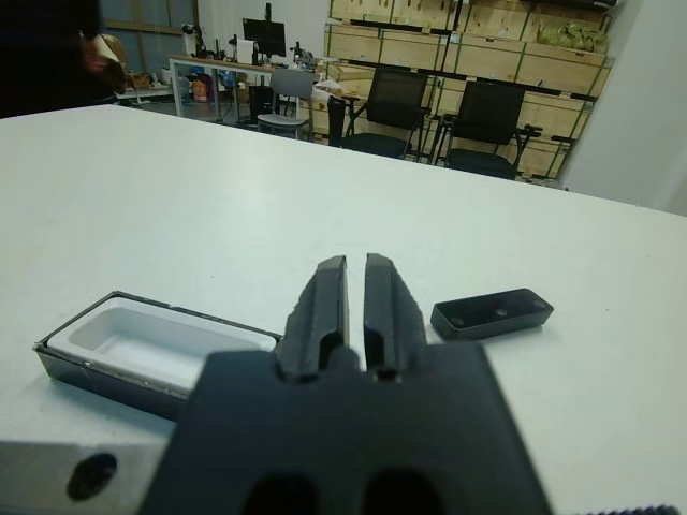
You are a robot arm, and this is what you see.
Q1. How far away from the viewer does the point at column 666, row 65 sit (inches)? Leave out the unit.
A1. 81.8

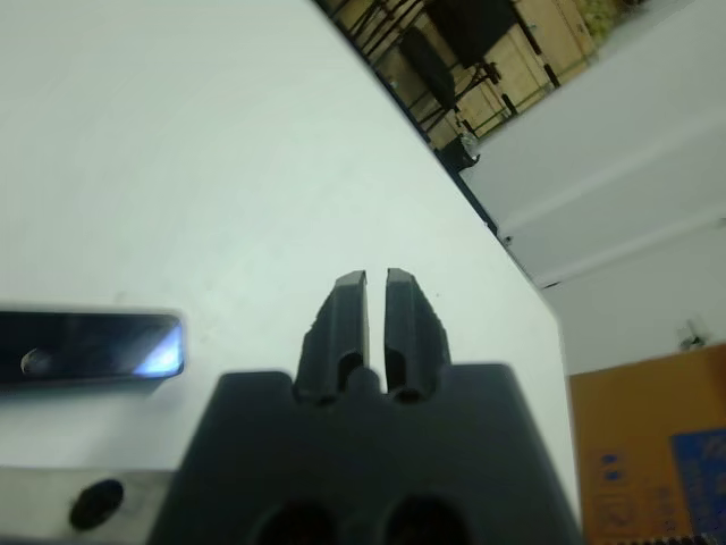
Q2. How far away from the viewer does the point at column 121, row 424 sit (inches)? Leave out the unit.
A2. 5.0

